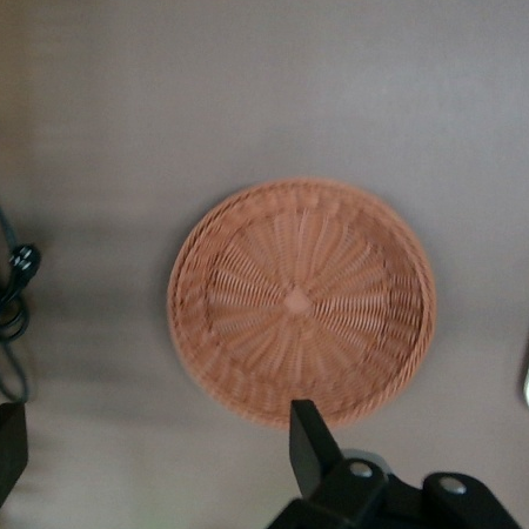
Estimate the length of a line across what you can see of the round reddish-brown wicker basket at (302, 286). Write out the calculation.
Physical size ≈ 29.1 cm
Edge pixels: (168, 308), (434, 296)
Size in the image = √((434 − 168)² + (308 − 296)²) = 266 px
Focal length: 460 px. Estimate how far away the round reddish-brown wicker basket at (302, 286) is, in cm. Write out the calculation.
Depth = focal length × physical size / size in the image = 460 × 29.1 / 266 = 50.3 cm
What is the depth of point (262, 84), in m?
0.51
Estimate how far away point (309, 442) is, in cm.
12.1
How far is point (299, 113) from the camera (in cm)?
51.0
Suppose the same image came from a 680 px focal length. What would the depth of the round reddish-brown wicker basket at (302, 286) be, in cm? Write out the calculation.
Depth = focal length × physical size / size in the image = 680 × 29.1 / 266 = 74.4 cm
